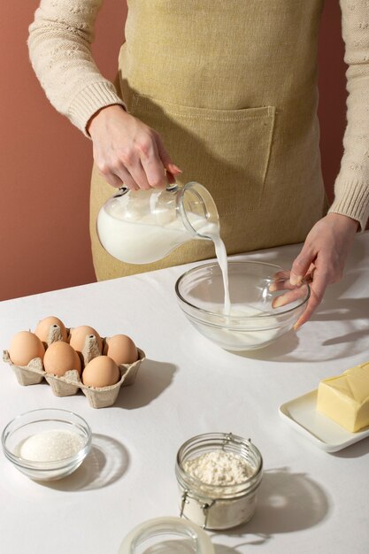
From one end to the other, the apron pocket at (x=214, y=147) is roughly 0.24 metres.
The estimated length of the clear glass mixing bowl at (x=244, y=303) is 0.17 metres.
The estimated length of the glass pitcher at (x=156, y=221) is 0.16 metres.
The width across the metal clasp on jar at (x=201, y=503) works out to 0.03 metres.
